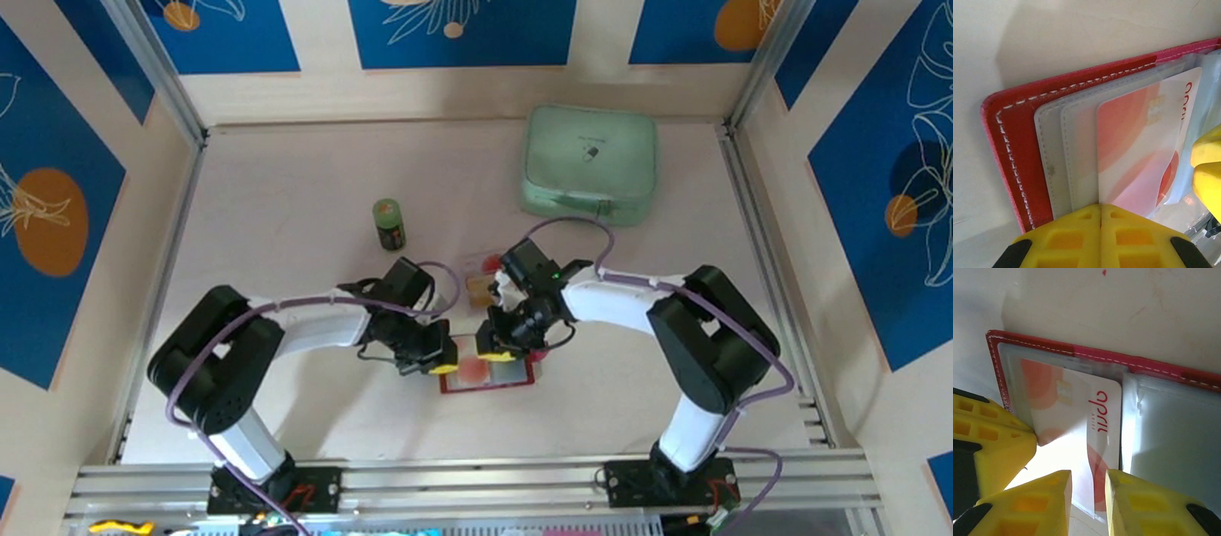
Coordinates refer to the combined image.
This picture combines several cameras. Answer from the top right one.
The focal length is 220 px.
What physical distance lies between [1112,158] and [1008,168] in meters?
0.038

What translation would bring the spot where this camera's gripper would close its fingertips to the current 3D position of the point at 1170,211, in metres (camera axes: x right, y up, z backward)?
(0.062, -0.028, -0.080)

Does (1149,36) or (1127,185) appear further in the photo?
(1127,185)

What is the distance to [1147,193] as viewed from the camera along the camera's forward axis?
0.376 ft

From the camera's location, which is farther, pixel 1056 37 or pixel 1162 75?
pixel 1162 75

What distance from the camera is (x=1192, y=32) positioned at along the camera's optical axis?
8.4 centimetres

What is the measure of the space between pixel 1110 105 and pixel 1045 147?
0.077ft

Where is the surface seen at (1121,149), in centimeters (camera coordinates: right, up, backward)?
(1.3, -0.6, -8.3)

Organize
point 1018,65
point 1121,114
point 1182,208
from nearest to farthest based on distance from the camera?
1. point 1018,65
2. point 1121,114
3. point 1182,208

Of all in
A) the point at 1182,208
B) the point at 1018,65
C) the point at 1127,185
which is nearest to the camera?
the point at 1018,65

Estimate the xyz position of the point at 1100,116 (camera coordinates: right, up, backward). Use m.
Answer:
(0.004, 0.005, -0.069)

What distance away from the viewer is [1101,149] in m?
0.076

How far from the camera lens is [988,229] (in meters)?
0.072

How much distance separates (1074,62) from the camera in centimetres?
6.1

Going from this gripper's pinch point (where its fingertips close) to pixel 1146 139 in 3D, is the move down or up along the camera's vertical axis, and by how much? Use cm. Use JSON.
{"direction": "up", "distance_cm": 3.2}

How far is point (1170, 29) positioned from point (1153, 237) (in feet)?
0.230

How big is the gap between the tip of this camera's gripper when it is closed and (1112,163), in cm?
2.6

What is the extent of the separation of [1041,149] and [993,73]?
2.3 cm

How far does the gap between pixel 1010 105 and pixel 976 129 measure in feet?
0.034

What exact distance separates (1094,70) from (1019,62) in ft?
0.069

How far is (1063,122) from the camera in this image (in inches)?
2.44

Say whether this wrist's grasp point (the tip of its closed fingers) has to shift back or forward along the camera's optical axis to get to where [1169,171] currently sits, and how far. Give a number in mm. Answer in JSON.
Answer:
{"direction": "forward", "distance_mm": 26}

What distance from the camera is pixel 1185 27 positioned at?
0.081 meters

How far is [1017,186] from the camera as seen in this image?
6.4 cm

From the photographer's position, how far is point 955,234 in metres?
0.066

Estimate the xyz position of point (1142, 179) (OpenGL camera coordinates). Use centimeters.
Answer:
(2.7, -2.2, -10.4)

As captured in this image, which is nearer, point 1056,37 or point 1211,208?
point 1056,37
